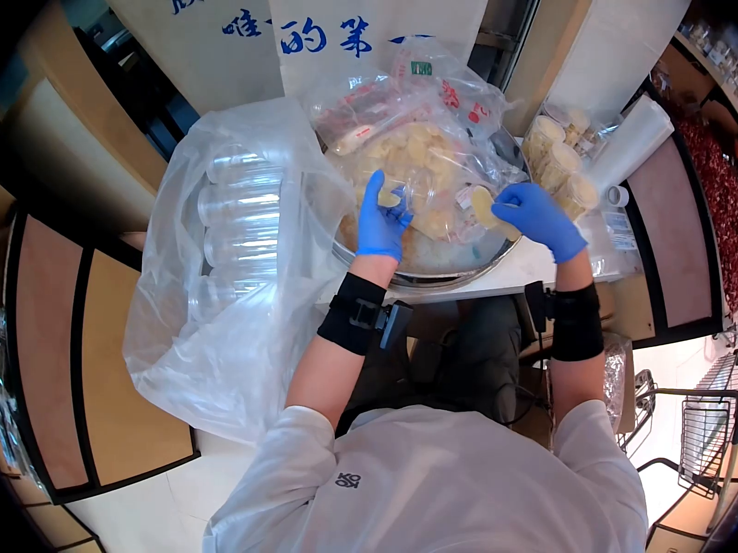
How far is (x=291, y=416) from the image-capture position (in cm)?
31.1

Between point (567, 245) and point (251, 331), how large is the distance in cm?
39.7

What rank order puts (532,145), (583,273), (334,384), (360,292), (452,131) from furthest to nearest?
(452,131), (532,145), (360,292), (334,384), (583,273)

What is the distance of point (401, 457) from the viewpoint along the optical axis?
0.253 m

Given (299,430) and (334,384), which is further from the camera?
(334,384)

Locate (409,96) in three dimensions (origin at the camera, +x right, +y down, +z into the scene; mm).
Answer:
(80, -379, 504)

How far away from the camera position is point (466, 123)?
1.922 ft

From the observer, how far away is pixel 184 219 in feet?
1.265

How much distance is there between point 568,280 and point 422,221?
30.2 cm

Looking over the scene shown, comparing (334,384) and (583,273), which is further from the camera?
(334,384)

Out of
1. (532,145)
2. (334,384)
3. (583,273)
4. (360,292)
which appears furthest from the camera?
(532,145)

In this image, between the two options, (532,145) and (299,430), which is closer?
(299,430)

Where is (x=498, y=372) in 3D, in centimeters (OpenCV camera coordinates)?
(25.8, 19.5, 50.5)

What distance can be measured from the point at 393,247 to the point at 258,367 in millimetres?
240

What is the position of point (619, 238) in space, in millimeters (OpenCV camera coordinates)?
(630, -96, 500)

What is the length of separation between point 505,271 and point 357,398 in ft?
1.272

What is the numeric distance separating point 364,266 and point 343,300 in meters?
0.055

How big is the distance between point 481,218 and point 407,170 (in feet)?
0.655

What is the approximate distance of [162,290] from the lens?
0.383m

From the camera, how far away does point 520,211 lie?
345 mm

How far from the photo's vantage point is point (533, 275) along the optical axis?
0.493 metres

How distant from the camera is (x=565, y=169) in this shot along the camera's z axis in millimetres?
408

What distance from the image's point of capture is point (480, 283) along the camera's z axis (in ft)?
1.628
